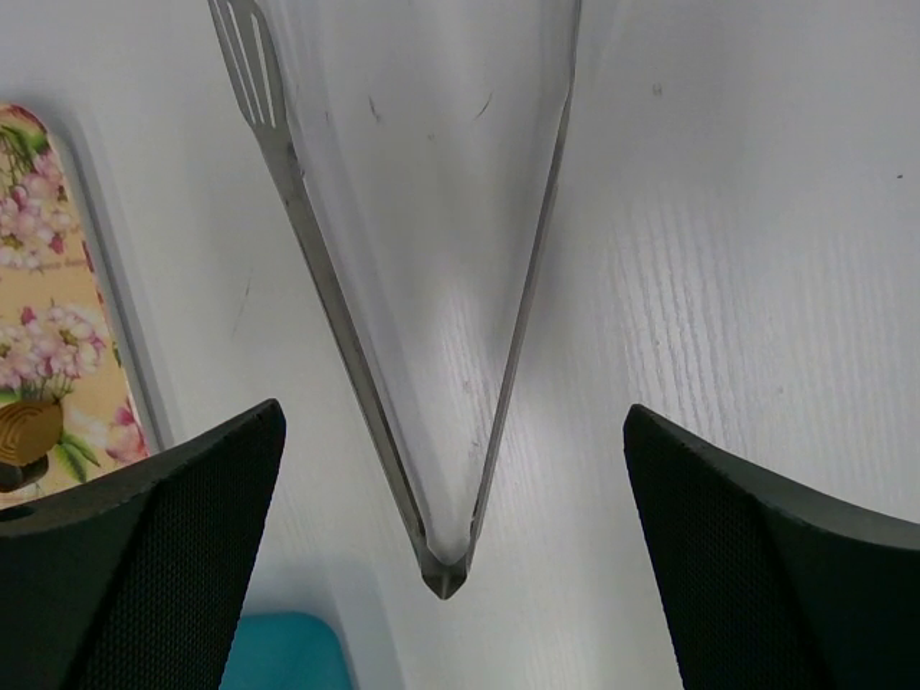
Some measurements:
Laterally, the flowered tray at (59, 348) lies away from the gripper tips by 19.7 centimeters left.
The distance from the camera to the flowered tray is 27.5 centimeters.
